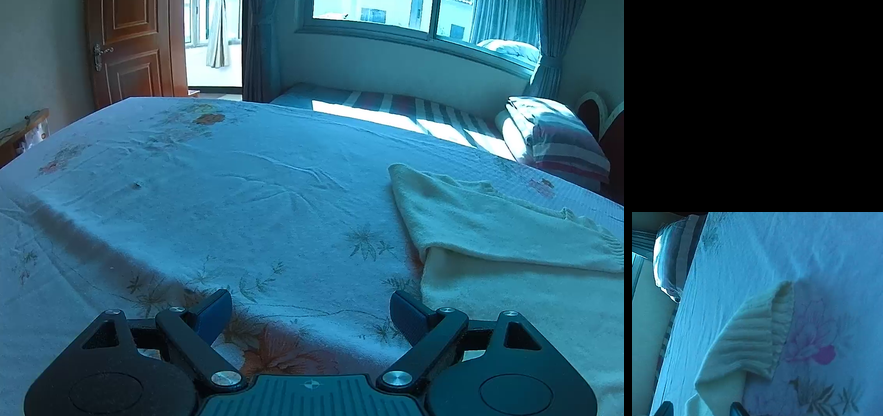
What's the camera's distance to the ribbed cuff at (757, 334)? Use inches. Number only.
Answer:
6.3
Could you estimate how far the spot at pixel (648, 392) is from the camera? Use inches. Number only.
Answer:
73.4
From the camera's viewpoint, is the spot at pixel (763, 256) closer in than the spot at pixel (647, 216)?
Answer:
yes
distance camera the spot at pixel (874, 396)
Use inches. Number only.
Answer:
3.6
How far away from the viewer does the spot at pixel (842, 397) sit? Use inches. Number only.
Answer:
4.3
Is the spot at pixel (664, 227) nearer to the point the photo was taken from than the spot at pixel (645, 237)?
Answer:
yes
